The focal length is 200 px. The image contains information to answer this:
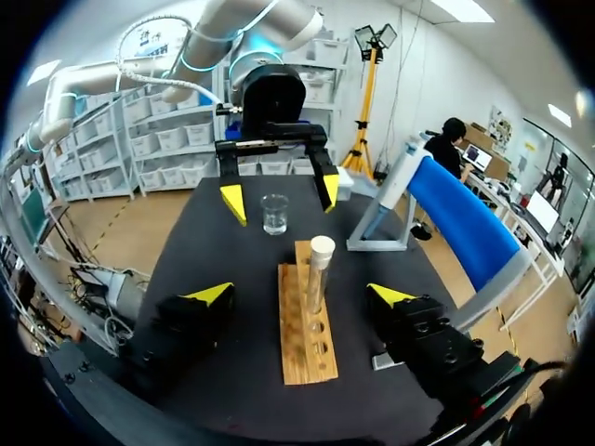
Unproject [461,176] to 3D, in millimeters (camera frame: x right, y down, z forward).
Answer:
(1357, -345, 1227)

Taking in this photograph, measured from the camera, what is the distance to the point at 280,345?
27.4 centimetres

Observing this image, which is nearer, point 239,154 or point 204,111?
point 239,154

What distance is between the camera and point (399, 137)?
2334 millimetres

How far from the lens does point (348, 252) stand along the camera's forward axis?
0.455 metres

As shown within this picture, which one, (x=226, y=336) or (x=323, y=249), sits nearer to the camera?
(x=323, y=249)

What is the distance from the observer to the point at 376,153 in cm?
245.0

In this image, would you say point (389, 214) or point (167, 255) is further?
point (389, 214)

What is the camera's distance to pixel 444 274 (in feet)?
4.233

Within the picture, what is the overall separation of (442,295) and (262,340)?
1.322 feet

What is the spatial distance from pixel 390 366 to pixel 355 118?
244.6 centimetres

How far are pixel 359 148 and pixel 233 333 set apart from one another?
1.876m

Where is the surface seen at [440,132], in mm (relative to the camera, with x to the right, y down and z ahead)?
(2165, -1317, 2289)

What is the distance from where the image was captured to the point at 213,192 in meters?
0.627

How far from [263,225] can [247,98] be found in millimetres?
354

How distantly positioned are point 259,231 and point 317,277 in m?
0.326

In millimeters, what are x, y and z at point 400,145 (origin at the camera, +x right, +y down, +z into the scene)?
(1399, -1011, 2401)

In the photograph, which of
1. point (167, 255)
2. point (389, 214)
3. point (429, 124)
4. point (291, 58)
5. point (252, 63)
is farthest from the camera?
point (429, 124)

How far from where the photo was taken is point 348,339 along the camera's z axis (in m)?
0.285

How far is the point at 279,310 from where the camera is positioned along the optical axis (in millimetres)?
328

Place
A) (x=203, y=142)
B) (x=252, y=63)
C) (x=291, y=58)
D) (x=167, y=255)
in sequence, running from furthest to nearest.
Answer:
(x=203, y=142)
(x=291, y=58)
(x=167, y=255)
(x=252, y=63)

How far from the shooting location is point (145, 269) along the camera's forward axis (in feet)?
3.736

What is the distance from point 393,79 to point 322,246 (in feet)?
8.787
